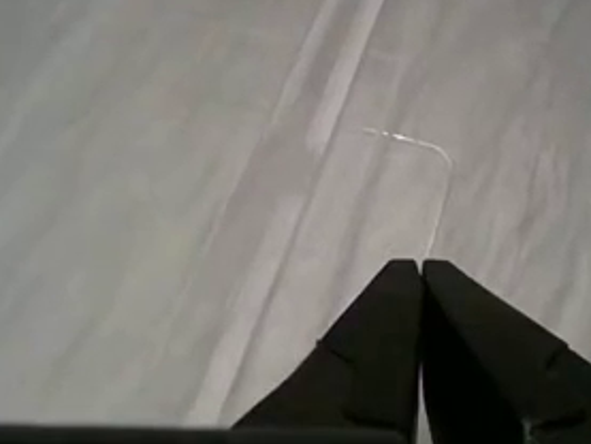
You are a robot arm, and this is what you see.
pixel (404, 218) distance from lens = 0.15 m
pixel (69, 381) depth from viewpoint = 0.14 m
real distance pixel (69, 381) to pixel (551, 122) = 0.12 m
